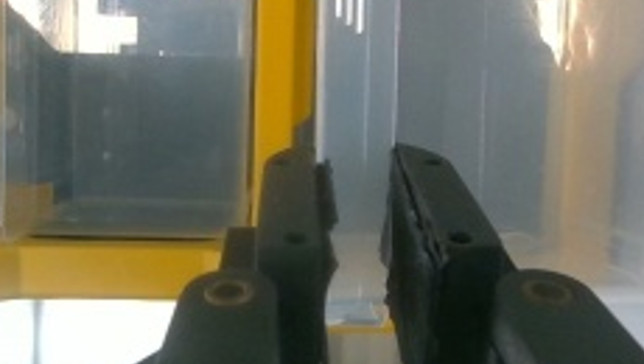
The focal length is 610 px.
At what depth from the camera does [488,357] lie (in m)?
0.079

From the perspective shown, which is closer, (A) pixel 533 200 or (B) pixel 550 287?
(B) pixel 550 287

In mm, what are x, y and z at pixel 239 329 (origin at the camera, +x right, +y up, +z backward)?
(-9, -16, -65)

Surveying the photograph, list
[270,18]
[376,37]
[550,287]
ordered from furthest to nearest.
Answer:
[270,18] → [376,37] → [550,287]

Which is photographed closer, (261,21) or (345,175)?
(345,175)

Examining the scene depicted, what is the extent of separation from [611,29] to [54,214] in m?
0.183

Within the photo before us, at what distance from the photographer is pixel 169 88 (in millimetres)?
196

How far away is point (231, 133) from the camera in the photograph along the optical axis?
7.74 inches

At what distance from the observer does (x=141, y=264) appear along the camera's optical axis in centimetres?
18.6

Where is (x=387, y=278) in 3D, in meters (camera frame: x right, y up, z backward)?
(0.011, -0.016, -0.105)

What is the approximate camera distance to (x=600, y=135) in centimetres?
18.8

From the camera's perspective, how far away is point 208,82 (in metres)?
0.196

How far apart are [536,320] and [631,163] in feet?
0.433

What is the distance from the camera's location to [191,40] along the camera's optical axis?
195 mm

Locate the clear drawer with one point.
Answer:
[527, 63]

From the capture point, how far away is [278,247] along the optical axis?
7.8 cm

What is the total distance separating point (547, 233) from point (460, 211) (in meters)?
0.122

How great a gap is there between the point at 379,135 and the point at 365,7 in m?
0.022
